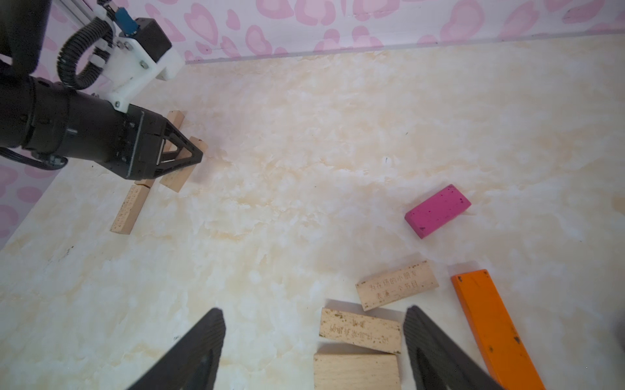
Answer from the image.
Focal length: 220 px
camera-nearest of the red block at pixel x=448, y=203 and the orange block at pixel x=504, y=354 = orange block
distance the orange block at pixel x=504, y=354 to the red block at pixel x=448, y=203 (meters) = 0.127
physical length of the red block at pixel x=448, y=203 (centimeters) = 6.4
